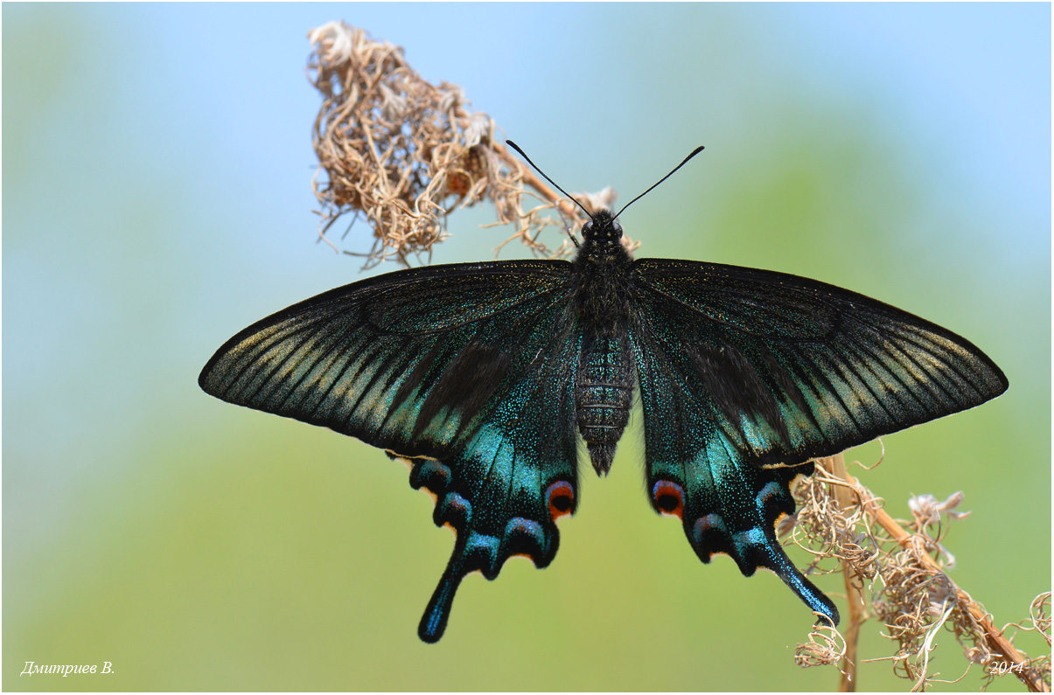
**Determine whether pixel (377, 60) is positioned farther from the camera than pixel (841, 375). Reply YES or NO.**
YES

**I'd like the distance from the camera to the brown dry twig seen at (415, 152). In millimetres, please. Reply in plain English.**
The z-distance from the camera to the brown dry twig seen at (415, 152) is 117mm.

**distance from camera to pixel (532, 521) (millimetres)? Reply in plain English.**
From the lens, pixel (532, 521) is about 97mm away.

**Looking at this photo, what's the depth of pixel (527, 529) (millimetres)? Reply in plain English.**
From the lens, pixel (527, 529) is about 97mm away.

